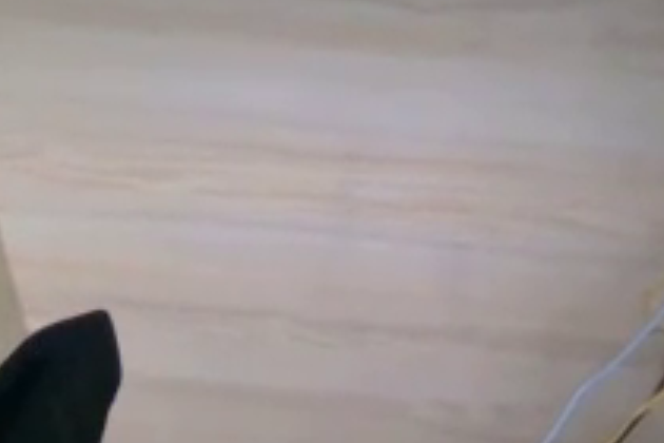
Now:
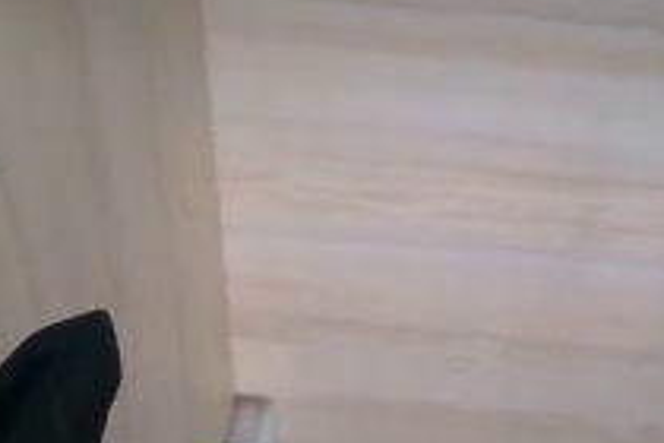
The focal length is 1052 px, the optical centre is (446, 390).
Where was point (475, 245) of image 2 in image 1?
[242, 221]
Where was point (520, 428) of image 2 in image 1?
[324, 408]
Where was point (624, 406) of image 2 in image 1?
[423, 386]
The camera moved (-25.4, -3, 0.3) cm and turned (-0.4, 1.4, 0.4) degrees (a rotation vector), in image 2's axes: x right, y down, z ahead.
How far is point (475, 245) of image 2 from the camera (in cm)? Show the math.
Same point in image 1: (242, 221)
Lens distortion: small
With the camera's turn undone = (242, 221) rotated by (0.4, -1.4, -0.4) degrees = (214, 214)
Disparity in x = 214 - 475 = -261 px
Pixels from centre = 214 - 446 = -232 px
Depth = (focal length * move right - pixels from centre * move ahead) / disparity = (1052 * (-25.4) - (-232) * 0.3) / (-261) = (-26720.8 - (-69.6)) / (-261) = -26651.2 / (-261) = 102.1 cm
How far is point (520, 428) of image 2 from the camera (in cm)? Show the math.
Same point in image 1: (324, 408)
Lens distortion: small
With the camera's turn undone = (324, 408) rotated by (0.4, -1.4, -0.4) degrees = (298, 402)
Disparity in x = 298 - 520 = -222 px
Pixels from centre = 298 - 446 = -148 px
Depth = (focal length * move right - pixels from centre * move ahead) / disparity = (1052 * (-25.4) - (-148) * 0.3) / (-222) = (-26720.8 - (-44.4)) / (-222) = -26676.4 / (-222) = 120.2 cm
